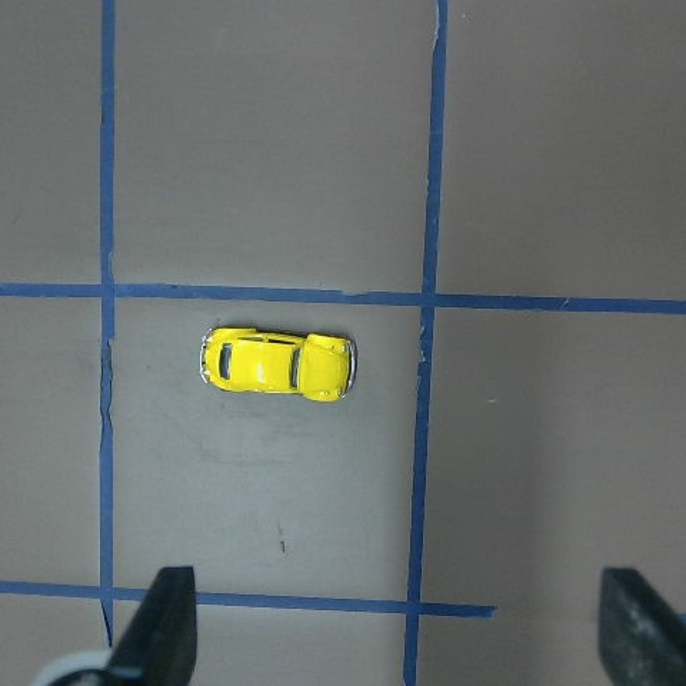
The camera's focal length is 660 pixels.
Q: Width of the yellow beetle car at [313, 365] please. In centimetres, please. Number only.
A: 4.2
